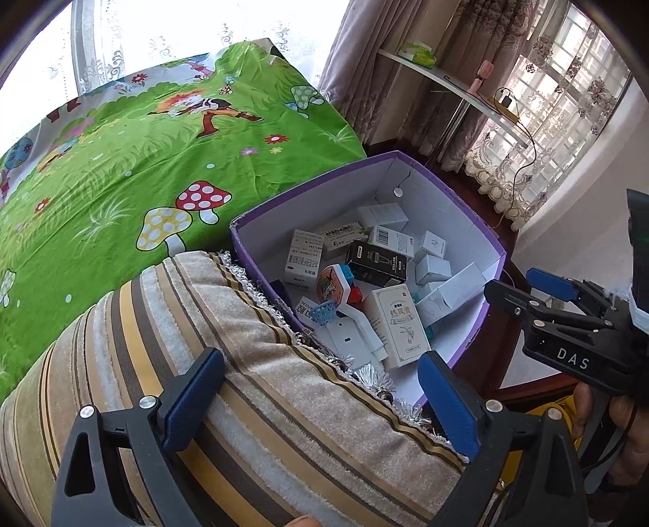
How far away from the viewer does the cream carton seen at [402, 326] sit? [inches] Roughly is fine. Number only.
11
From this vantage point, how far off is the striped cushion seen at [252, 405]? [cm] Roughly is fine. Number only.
9
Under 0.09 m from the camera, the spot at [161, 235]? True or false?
false
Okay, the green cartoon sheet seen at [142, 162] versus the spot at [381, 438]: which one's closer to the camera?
spot at [381, 438]
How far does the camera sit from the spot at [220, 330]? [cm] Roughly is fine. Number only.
12
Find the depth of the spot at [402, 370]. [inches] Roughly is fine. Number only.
11
